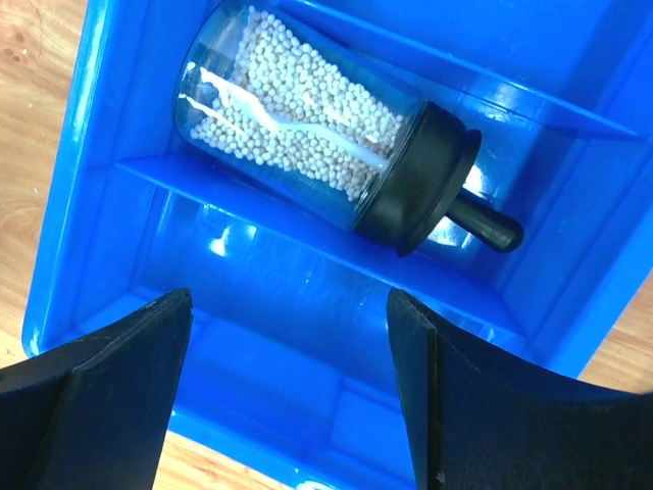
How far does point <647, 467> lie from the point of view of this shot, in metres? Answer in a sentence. Point <647, 467> appears at a camera distance of 0.043 metres.
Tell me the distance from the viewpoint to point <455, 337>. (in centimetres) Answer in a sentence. From the lens, point <455, 337> is about 10.1 centimetres away.
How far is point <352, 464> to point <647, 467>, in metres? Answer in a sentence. Point <352, 464> and point <647, 467> sit about 0.167 metres from each other.
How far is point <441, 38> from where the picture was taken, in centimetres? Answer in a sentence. In this image, the depth of point <441, 38> is roughly 20.2 centimetres.
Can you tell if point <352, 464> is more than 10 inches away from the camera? nope
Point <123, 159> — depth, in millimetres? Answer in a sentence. The estimated depth of point <123, 159> from the camera is 176 millimetres.
